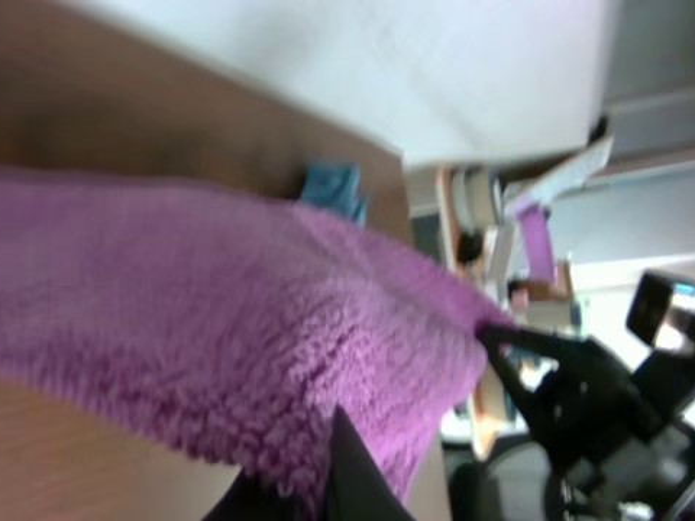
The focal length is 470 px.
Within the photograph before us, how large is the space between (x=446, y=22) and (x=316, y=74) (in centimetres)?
15.8

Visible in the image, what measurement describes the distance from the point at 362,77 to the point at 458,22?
131 mm

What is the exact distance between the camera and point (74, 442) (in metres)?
0.282

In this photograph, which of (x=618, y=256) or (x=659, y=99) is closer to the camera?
(x=659, y=99)

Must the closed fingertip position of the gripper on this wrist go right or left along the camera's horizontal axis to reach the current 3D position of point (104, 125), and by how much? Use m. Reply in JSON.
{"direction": "left", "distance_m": 0.170}

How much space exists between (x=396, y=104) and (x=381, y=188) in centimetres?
16.5

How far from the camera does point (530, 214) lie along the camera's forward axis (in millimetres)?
1788

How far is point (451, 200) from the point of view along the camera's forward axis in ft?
4.402

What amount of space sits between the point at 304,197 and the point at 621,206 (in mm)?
2766

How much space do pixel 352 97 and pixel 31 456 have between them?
22.37 inches

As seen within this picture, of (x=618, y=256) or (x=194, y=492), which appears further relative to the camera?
(x=618, y=256)

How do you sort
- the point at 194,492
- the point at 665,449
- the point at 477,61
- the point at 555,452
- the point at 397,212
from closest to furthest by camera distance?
the point at 665,449
the point at 555,452
the point at 194,492
the point at 477,61
the point at 397,212

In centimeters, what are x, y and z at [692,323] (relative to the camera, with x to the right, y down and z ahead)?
(19.0, 3.5, 27.6)

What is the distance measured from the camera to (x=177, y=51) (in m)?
0.413

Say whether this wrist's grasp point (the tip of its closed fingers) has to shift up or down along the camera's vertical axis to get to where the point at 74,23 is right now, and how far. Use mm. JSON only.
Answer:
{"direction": "up", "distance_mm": 204}

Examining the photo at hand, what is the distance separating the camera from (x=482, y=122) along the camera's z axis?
38.49 inches

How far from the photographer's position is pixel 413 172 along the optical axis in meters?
1.294

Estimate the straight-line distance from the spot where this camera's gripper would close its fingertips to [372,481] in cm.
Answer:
3.4

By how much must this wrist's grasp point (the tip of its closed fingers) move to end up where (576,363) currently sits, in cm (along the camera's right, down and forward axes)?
(14.3, 2.7, 19.3)

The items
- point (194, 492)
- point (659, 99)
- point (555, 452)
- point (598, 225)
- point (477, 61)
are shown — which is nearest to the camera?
point (555, 452)

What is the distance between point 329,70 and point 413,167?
66.8cm

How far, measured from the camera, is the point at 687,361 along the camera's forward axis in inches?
10.89

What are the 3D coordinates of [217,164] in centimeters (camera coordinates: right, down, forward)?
(-12.6, -9.3, 44.7)

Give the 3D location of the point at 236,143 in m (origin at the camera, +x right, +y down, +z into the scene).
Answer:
(-0.115, -0.121, 0.479)

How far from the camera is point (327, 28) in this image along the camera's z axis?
48.2cm

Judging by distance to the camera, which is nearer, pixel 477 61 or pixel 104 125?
pixel 104 125

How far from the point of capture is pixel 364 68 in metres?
0.591
